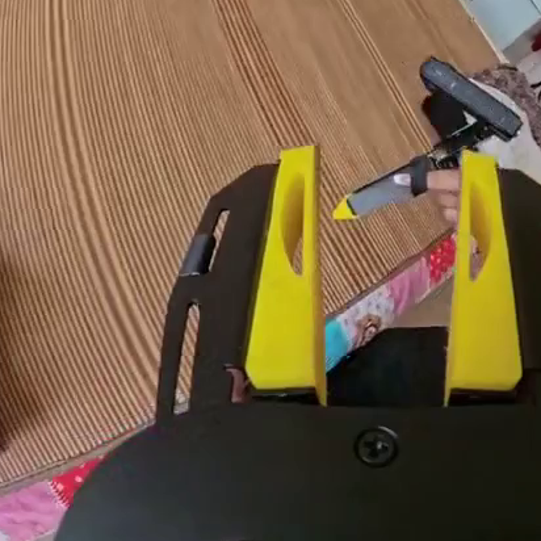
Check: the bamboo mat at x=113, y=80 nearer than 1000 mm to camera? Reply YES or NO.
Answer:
YES.
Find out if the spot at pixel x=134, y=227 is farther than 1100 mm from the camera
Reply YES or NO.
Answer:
NO.
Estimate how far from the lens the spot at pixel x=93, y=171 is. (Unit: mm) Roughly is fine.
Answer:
About 528 mm.
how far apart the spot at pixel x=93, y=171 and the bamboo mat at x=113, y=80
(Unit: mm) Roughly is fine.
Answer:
About 169 mm.
